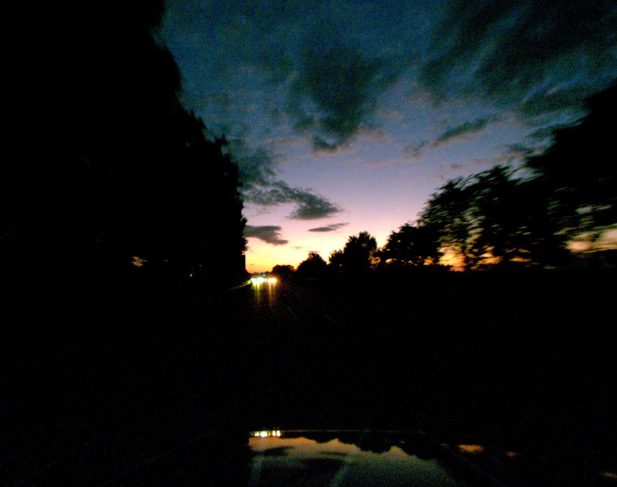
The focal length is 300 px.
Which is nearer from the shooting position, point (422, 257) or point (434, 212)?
point (434, 212)

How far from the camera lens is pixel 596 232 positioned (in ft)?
76.0

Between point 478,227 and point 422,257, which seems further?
point 422,257

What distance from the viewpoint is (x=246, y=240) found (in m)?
32.1

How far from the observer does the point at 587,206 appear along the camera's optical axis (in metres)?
20.4

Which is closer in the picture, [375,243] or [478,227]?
[478,227]

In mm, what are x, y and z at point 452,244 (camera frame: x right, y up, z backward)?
(15471, -319, -35405)

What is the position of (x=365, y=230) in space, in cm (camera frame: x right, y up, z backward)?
(1189, 248, -6778)

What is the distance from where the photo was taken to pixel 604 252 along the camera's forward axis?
75.6 feet

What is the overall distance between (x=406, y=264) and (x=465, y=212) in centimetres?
1817

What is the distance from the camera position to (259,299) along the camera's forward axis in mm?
20962

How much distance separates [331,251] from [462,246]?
1961 inches

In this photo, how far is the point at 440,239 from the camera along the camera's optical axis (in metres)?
34.9

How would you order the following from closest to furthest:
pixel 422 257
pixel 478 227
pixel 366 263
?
1. pixel 478 227
2. pixel 422 257
3. pixel 366 263

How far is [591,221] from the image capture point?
75.5 ft

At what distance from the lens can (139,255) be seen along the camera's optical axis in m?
13.9

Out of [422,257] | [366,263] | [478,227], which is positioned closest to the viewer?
[478,227]

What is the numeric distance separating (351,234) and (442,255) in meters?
29.0

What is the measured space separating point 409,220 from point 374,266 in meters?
30.0

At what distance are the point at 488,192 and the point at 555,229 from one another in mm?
8381

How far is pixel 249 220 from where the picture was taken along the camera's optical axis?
38641 millimetres

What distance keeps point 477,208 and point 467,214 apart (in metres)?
3.25

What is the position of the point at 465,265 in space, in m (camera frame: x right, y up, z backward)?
(16.24, -2.46, -33.90)
